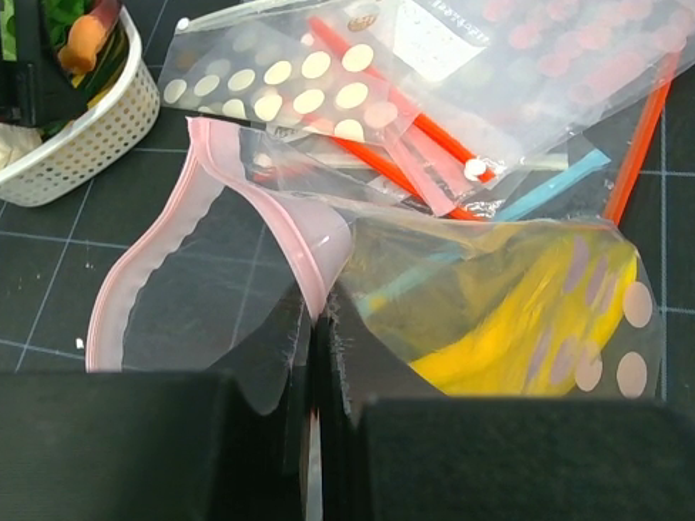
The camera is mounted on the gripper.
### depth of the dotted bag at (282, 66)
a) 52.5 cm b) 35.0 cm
a)

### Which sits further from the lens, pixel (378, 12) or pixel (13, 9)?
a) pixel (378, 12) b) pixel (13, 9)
a)

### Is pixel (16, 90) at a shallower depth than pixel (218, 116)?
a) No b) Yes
b)

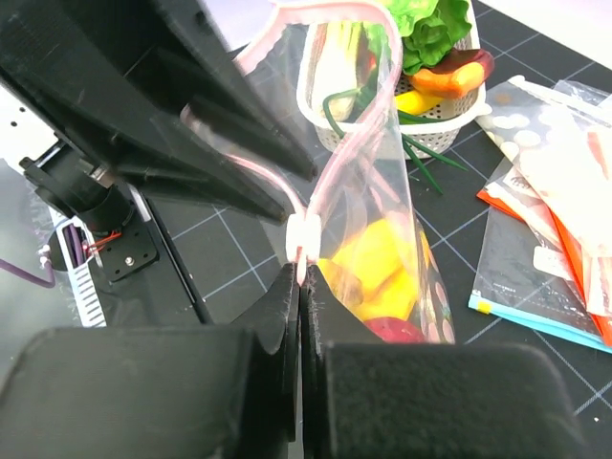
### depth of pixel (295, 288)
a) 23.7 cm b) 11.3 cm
b)

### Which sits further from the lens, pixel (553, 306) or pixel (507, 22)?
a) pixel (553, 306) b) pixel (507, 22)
b)

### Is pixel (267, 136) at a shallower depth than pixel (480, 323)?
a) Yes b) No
a)

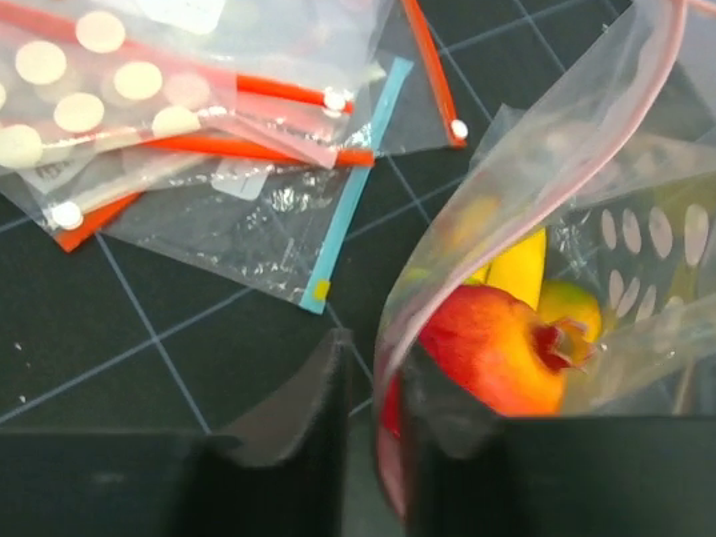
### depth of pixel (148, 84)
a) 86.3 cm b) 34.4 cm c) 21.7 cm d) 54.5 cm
b)

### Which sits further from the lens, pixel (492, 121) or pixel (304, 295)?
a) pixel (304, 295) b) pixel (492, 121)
b)

